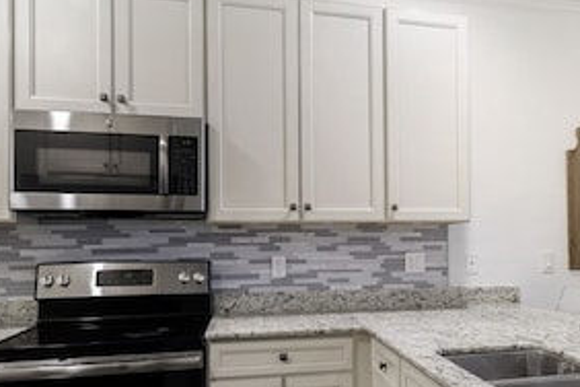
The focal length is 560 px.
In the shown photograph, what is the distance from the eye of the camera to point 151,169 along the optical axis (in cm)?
251

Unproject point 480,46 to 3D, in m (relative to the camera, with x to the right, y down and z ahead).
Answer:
(1.08, -0.82, 3.04)

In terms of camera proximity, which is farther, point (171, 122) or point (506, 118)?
point (506, 118)

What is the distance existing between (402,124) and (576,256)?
132cm

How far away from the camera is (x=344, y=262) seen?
2.87 m

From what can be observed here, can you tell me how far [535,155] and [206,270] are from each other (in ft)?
6.23

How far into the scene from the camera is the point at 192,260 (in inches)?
109

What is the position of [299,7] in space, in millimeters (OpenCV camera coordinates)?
(70, -838, 2657)

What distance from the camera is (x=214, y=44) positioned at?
261 centimetres

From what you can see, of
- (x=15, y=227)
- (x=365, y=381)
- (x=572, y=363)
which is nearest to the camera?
(x=572, y=363)

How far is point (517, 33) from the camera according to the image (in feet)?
10.0

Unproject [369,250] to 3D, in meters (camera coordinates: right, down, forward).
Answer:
(0.43, 0.30, 2.88)

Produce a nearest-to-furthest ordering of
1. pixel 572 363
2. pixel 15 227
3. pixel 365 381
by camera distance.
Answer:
pixel 572 363 < pixel 365 381 < pixel 15 227

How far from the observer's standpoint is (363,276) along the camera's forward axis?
286cm

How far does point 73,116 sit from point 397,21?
147 centimetres

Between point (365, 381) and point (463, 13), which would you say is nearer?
point (365, 381)

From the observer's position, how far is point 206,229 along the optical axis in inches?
112

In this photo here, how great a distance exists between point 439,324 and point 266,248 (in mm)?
986

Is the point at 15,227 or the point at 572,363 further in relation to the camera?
the point at 15,227

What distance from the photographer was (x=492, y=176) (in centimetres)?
297

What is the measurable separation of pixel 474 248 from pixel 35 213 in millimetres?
2070

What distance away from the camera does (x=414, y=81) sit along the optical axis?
266cm

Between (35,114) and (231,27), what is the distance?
0.86 meters
